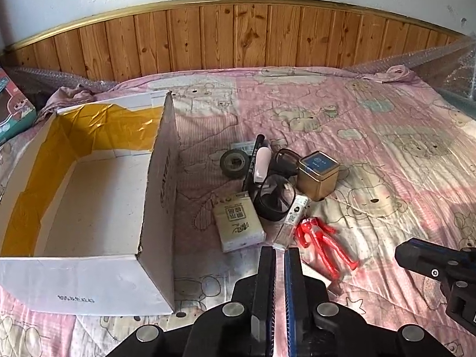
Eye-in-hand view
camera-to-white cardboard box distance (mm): 326
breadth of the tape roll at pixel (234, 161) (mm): 48
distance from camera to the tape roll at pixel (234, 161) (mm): 459
